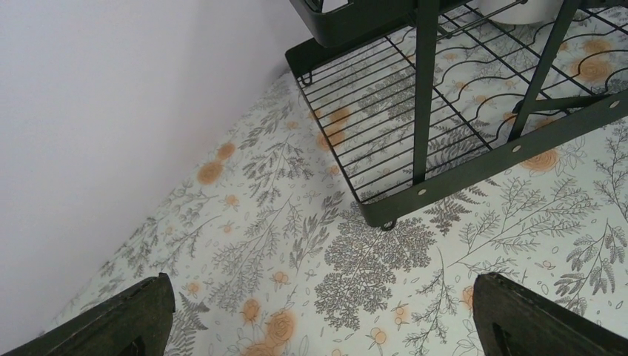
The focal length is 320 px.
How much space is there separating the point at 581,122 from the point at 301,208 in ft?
0.978

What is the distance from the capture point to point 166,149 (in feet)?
1.414

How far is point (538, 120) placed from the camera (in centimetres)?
36.6

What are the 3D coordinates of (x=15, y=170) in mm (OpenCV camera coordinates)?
(-295, -7, 313)

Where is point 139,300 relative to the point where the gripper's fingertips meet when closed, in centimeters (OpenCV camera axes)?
(-4.6, -0.4, -1.6)

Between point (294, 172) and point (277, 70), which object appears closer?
point (294, 172)

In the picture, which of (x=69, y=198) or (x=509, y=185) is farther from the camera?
(x=69, y=198)

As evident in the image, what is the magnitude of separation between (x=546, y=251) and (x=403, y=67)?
0.992ft

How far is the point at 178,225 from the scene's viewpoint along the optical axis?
0.427 meters

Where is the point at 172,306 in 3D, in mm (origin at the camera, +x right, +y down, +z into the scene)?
(-43, 39, 97)

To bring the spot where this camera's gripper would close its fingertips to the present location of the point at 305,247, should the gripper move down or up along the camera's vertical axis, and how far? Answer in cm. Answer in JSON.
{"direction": "down", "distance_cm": 4.4}

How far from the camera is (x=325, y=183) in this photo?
1.311 ft

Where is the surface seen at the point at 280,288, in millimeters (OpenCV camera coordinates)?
(-37, 119, 343)

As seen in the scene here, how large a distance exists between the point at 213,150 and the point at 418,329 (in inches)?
14.29

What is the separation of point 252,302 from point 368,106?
0.292 metres

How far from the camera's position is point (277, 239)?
375 mm

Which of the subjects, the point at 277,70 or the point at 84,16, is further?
the point at 277,70

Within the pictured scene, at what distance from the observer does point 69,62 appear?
311mm

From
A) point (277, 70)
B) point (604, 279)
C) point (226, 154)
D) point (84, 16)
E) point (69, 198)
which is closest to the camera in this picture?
point (604, 279)

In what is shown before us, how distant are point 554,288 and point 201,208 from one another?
0.399 m

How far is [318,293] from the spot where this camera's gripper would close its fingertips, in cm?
24.9

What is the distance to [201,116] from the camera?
1.485 feet

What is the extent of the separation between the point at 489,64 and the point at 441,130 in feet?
0.414

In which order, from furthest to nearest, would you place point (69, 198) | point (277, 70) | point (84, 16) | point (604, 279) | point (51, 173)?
1. point (277, 70)
2. point (69, 198)
3. point (51, 173)
4. point (84, 16)
5. point (604, 279)

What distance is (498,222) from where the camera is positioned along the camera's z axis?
319mm

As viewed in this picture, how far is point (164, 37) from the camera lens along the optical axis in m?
0.372

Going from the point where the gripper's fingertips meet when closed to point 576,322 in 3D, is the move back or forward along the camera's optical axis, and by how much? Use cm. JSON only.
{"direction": "back", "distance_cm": 3.3}
